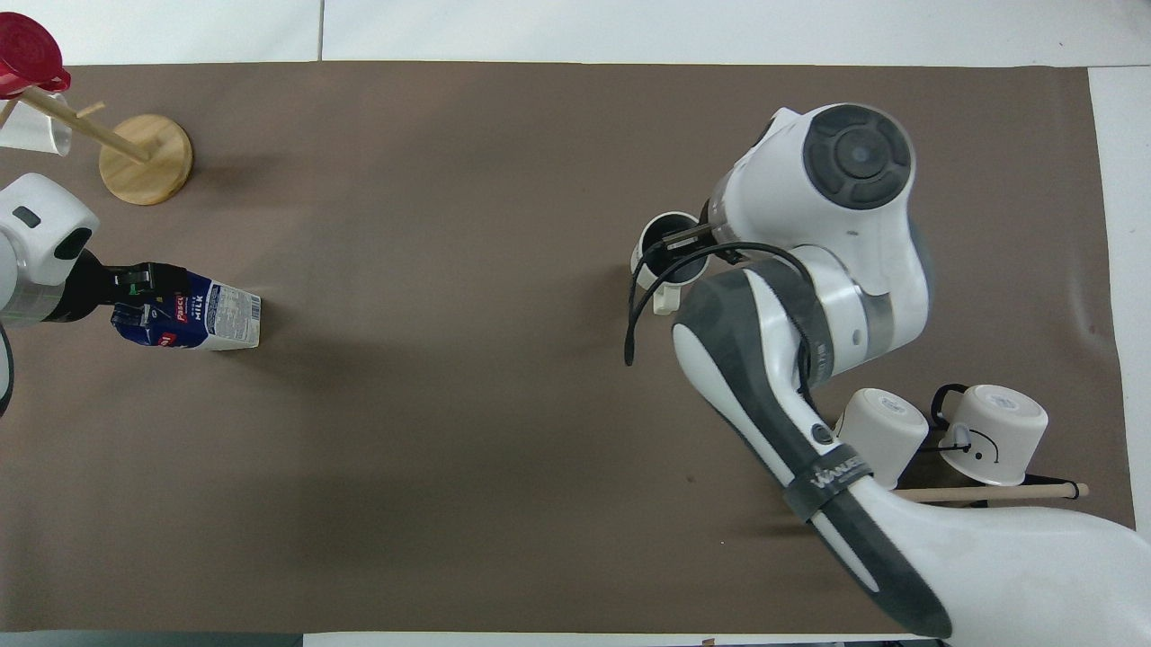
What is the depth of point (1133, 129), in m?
0.88
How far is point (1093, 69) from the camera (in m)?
0.90
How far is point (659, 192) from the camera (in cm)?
87.7
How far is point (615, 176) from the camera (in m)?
0.88
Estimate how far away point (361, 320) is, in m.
0.86
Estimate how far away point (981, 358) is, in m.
0.85
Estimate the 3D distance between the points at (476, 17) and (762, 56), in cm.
42.7
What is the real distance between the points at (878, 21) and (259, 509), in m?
1.11
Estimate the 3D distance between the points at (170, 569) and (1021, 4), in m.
1.44
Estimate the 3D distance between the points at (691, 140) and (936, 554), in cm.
67.6
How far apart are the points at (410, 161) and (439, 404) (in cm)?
35.0
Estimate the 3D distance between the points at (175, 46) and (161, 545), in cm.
71.2
